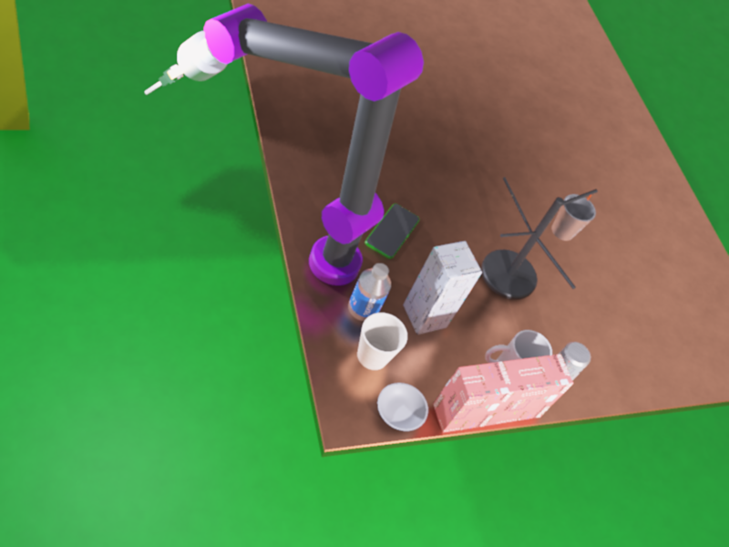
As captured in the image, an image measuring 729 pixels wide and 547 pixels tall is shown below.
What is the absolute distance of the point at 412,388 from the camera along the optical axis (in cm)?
152.8

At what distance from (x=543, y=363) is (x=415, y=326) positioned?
0.276 meters

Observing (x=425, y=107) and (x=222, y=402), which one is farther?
(x=222, y=402)

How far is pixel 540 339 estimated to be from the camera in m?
1.581

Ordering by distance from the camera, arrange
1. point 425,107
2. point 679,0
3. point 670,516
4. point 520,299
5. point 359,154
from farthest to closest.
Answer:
point 679,0, point 670,516, point 425,107, point 520,299, point 359,154

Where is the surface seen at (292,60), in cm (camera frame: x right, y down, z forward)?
(-12.1, -36.1, 137.0)

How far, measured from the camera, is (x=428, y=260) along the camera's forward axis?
1.524 metres

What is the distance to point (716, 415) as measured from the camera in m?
2.784

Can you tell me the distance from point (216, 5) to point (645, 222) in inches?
84.08

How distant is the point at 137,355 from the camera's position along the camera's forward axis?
2383mm

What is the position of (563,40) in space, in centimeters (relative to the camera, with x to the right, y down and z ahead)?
(57.4, -67.1, 233.0)

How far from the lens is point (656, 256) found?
1.921 m

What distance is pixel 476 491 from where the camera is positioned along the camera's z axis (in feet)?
7.877

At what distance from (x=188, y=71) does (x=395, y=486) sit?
134.1 cm

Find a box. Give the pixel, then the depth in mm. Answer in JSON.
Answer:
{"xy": [501, 392], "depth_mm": 1419}

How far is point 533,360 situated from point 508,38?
3.753 feet

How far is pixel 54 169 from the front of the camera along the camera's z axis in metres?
2.687

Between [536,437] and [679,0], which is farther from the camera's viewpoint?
[679,0]

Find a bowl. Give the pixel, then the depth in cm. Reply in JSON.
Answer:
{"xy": [403, 407], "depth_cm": 152.0}
